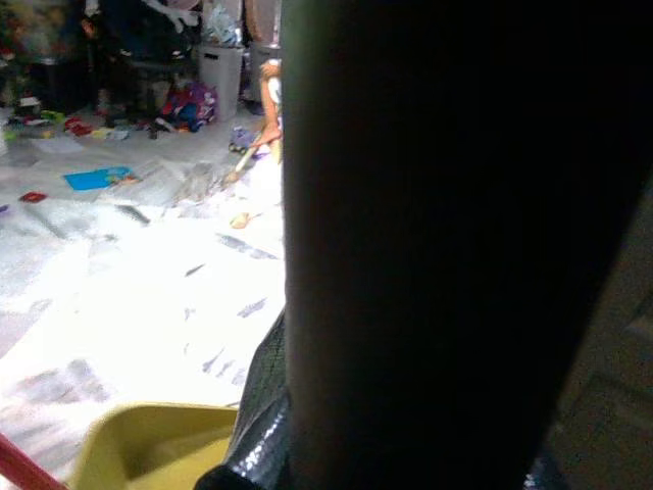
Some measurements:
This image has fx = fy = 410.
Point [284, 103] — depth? approximately 7 centimetres
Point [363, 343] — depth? approximately 7 centimetres
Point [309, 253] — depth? approximately 7 centimetres
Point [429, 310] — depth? approximately 7 centimetres
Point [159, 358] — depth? approximately 105 centimetres
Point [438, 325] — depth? approximately 7 centimetres
